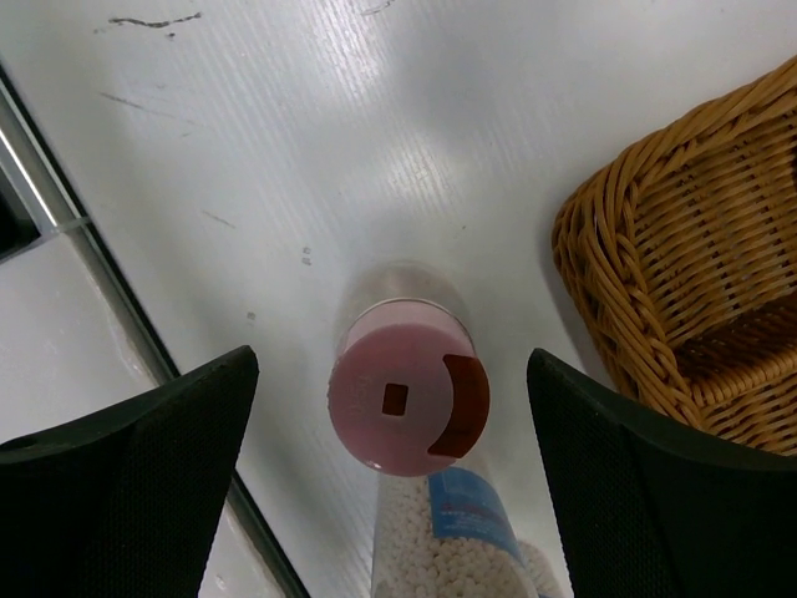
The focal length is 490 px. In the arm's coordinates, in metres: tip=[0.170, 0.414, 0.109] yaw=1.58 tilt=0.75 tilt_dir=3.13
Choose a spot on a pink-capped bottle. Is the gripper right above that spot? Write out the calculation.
Pink-capped bottle: pixel (410, 403)
Going straight down, the gripper lands at: (390, 358)
Error right in the picture ≈ 0.006 m
Error up in the picture ≈ -0.009 m
Picture right, in the arm's axes = (cos(yaw), sin(yaw)) = (cos(1.58), sin(1.58)) = (-0.009, 1.000)
Picture up, in the arm's axes = (-sin(yaw), cos(yaw)) = (-1.000, -0.009)
Move = error right · picture right + error up · picture up = 0.006 · (-0.009, 1.000) + (-0.009) · (-1.000, -0.009) = (0.009, 0.006) m
New position = tip + move = (0.170, 0.414) + (0.009, 0.006) = (0.179, 0.420) m
Distance to move = √(0.009² + 0.006²) = 0.011 m
Lined up (within 0.02 m)? 0.011 < 0.02, so yes
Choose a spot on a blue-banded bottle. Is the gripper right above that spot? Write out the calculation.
Blue-banded bottle: pixel (448, 548)
Going straight down, the gripper lands at: (390, 358)
Error right in the picture ≈ 0.019 m
Error up in the picture ≈ -0.066 m
Picture right, in the arm's axes = (cos(yaw), sin(yaw)) = (cos(1.58), sin(1.58)) = (-0.009, 1.000)
Picture up, in the arm's axes = (-sin(yaw), cos(yaw)) = (-1.000, -0.009)
Move = error right · picture right + error up · picture up = 0.019 · (-0.009, 1.000) + (-0.066) · (-1.000, -0.009) = (0.066, 0.020) m
New position = tip + move = (0.170, 0.414) + (0.066, 0.020) = (0.236, 0.434) m
Distance to move = √(0.066² + 0.020²) = 0.069 m
Lined up (within 0.02 m)? 0.069 ≥ 0.02, so no
